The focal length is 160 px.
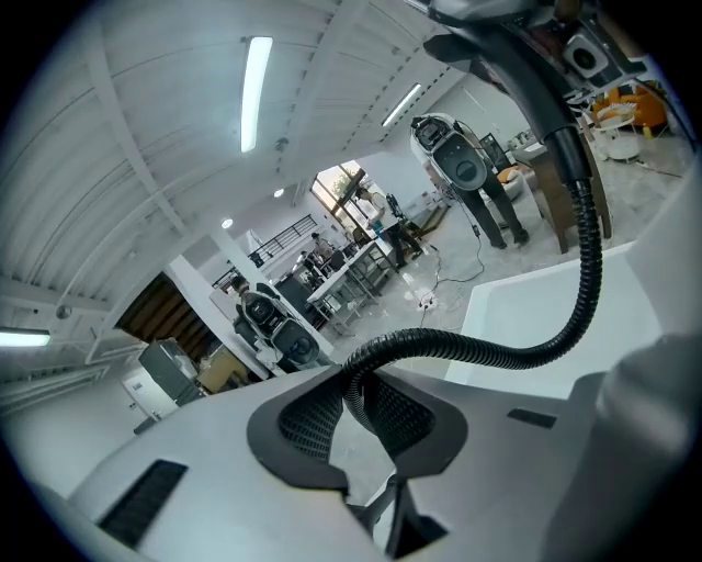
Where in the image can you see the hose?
[590,266]

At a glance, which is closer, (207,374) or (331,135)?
(207,374)

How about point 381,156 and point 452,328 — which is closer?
point 452,328

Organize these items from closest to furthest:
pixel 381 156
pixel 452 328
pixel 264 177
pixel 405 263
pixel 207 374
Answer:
pixel 452 328 → pixel 207 374 → pixel 264 177 → pixel 405 263 → pixel 381 156

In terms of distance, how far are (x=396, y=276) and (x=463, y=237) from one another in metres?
1.372

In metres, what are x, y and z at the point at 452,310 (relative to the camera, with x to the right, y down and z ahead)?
(0.961, 0.249, 1.400)

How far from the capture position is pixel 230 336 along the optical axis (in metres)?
2.181

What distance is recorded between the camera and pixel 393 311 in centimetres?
217.9

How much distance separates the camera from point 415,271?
266.4 cm

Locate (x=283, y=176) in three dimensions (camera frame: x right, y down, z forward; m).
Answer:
(-1.255, -2.029, 2.672)

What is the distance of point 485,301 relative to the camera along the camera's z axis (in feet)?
1.630

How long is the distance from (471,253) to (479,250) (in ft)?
0.414

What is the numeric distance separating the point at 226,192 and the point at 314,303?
2276 mm

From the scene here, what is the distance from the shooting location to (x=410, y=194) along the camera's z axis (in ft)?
16.062

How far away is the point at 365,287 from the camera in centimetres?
294.1

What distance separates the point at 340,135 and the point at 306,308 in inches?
141.50

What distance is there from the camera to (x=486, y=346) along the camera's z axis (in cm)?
8.5

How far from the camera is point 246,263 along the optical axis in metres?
2.136
